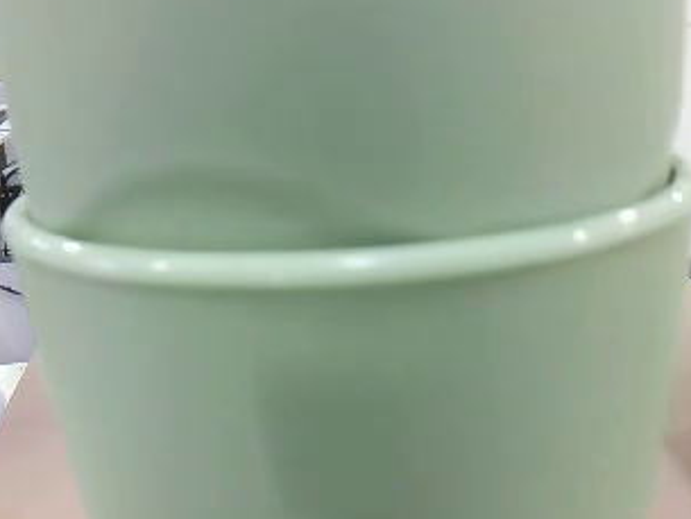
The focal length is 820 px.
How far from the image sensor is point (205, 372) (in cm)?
6.4

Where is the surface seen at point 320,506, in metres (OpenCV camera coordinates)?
(-0.002, 0.021, 0.067)

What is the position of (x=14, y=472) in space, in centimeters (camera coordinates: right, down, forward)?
(-22.8, 14.7, 51.3)

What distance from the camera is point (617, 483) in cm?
7.6

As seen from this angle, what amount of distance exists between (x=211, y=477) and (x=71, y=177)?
0.03 meters

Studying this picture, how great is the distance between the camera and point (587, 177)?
6.3 cm

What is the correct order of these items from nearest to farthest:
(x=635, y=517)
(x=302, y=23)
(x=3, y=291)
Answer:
(x=302, y=23) < (x=635, y=517) < (x=3, y=291)

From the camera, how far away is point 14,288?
8.167ft

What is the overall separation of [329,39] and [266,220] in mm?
14

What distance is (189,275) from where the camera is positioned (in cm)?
6.1

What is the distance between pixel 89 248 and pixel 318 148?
0.02 m

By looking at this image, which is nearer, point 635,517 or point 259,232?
point 259,232

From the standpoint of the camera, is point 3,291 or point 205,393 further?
point 3,291

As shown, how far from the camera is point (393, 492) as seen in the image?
0.07 meters

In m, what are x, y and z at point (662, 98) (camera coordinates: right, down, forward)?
(0.028, -0.014, 0.068)

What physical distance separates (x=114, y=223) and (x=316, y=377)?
21 millimetres

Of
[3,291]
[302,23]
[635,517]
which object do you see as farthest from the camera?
[3,291]

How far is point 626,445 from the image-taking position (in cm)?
7.4

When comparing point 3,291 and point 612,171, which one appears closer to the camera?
point 612,171

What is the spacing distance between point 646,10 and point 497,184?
20 mm

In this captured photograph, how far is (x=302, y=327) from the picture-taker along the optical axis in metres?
0.06

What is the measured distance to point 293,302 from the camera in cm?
6.0

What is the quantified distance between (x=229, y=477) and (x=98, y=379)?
0.58 inches
